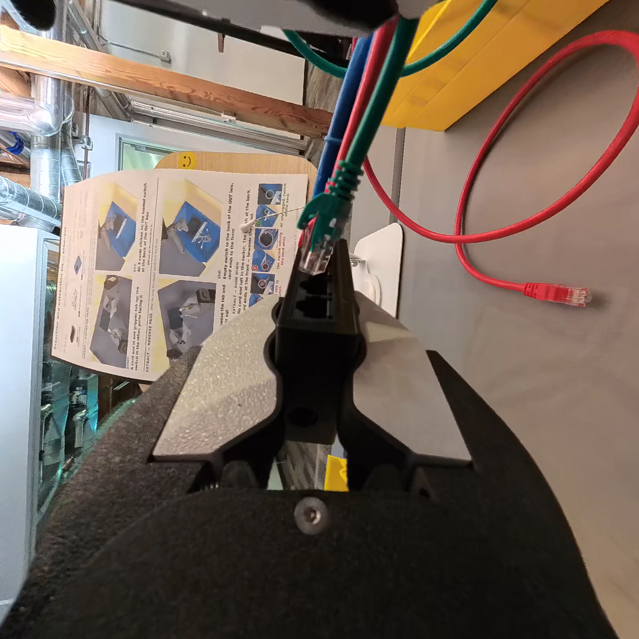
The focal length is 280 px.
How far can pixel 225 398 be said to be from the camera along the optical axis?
0.075 m

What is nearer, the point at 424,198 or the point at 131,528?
the point at 131,528

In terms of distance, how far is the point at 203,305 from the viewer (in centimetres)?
37.2

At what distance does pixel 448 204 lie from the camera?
0.318 metres

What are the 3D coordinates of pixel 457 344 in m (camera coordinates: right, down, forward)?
(0.141, 0.025, 0.292)

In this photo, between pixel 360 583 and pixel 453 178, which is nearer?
pixel 360 583

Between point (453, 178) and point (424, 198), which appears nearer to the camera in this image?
point (453, 178)

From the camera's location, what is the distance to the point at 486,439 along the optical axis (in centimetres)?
6.7

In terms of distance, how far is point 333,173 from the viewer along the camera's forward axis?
9.4 cm

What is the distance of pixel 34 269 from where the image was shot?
2149 mm

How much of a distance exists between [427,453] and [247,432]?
0.041 m

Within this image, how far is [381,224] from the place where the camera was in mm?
461

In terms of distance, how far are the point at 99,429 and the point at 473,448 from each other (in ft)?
18.212

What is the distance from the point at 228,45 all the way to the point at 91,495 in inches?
232.22

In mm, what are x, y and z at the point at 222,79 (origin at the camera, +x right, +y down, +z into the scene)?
(-1425, -3548, 4144)

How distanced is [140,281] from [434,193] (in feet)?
1.295

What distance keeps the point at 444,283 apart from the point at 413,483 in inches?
11.36

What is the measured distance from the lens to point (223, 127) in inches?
157.87

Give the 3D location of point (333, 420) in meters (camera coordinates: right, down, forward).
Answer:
(0.005, 0.035, 0.098)

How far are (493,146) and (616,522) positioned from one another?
0.295m

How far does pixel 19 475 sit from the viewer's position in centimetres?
220.4

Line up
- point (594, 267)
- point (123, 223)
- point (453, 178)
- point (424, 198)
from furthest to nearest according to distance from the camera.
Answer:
point (123, 223), point (424, 198), point (453, 178), point (594, 267)

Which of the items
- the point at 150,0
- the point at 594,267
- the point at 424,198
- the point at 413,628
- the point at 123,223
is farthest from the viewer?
the point at 123,223
